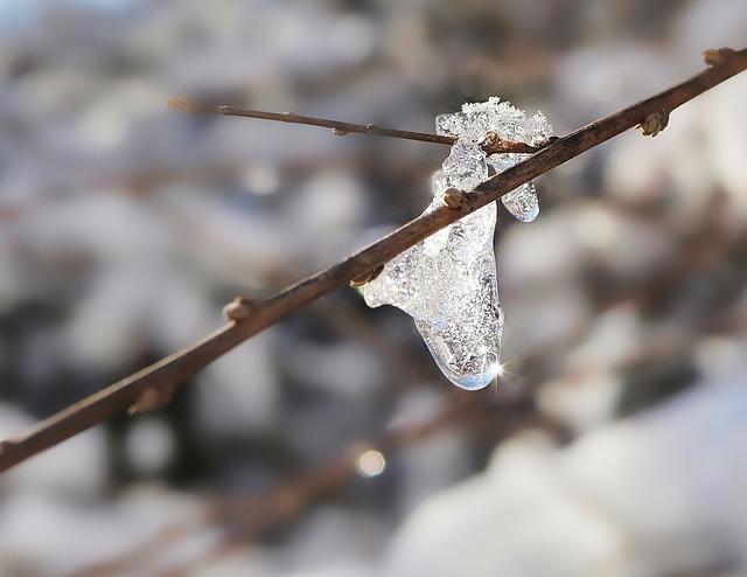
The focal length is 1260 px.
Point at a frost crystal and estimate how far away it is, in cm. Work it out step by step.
Position in the image: (463, 249)
Endpoints: (440, 368), (494, 97)
Span in pixels = sqrt((494 - 440)^2 + (368 - 97)^2) = 276 px
True span: about 3.6 cm
Distance = focal length * true span / span in pixels = 1260 * 3.6 / 276 = 16.4 cm
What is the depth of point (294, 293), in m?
0.119
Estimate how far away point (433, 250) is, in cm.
16.2
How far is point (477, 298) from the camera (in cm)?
16.6
